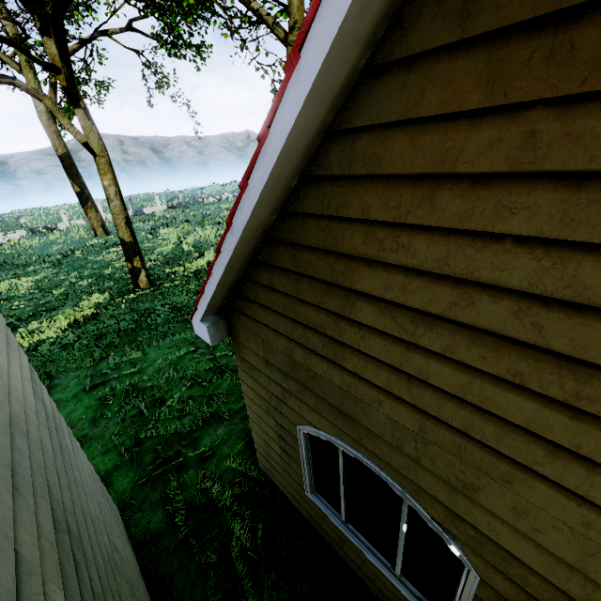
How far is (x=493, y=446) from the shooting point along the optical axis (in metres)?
1.76

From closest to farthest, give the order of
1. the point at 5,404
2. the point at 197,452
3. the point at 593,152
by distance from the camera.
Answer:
the point at 593,152 < the point at 5,404 < the point at 197,452

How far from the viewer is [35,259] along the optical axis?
840 inches

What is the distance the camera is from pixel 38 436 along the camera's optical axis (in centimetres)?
245

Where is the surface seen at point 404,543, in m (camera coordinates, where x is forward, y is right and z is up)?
(2.90, 1.00, -2.34)

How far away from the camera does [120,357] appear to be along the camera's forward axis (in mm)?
9469

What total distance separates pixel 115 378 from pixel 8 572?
850 cm

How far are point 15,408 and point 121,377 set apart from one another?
23.3 feet

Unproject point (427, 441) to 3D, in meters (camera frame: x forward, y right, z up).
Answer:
(2.13, 0.90, -1.00)

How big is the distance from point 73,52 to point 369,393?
3191cm

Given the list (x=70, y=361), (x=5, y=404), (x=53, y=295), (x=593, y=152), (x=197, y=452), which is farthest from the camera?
(x=53, y=295)

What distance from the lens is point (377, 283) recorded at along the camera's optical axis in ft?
6.45

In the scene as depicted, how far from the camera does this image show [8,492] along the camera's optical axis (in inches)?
58.1

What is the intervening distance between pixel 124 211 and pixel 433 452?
1536 cm

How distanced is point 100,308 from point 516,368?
14817 millimetres

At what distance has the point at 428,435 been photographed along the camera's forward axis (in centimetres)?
211

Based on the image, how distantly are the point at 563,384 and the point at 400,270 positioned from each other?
936 mm

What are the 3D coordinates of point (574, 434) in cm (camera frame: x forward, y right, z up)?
(143, 130, -64)

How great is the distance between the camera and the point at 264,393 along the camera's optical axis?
13.1ft

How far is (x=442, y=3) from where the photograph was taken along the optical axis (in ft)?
3.99

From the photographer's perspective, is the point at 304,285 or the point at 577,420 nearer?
the point at 577,420

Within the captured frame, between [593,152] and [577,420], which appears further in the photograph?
[577,420]

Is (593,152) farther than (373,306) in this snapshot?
No
